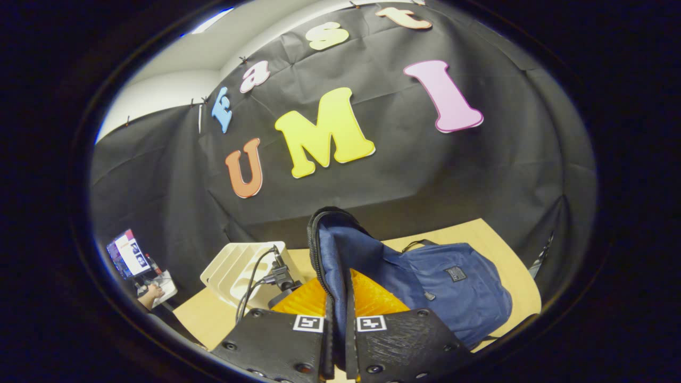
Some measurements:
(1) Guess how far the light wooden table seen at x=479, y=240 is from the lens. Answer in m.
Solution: Approx. 0.387m
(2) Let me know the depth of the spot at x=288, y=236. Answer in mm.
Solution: Approx. 761mm
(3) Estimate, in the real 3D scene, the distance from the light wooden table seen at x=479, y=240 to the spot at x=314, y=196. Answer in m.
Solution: Approx. 0.624m
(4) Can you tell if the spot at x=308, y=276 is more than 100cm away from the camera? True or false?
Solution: False
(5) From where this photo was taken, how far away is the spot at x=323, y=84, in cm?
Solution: Approx. 52.6cm
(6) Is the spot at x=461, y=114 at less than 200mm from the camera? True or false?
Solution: False
